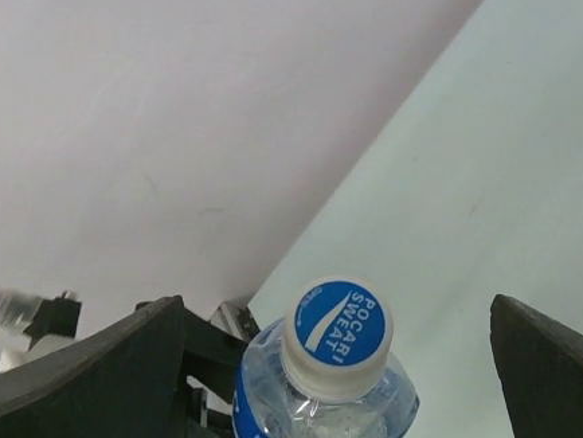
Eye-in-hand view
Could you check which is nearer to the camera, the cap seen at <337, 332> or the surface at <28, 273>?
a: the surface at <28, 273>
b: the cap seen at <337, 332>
b
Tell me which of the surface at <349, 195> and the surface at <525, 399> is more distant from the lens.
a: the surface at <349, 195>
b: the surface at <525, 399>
a
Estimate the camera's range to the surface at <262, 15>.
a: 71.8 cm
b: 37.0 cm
a
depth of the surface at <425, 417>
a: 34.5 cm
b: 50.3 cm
b
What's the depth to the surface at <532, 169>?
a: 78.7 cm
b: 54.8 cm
b
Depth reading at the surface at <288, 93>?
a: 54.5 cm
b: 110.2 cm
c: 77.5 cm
c
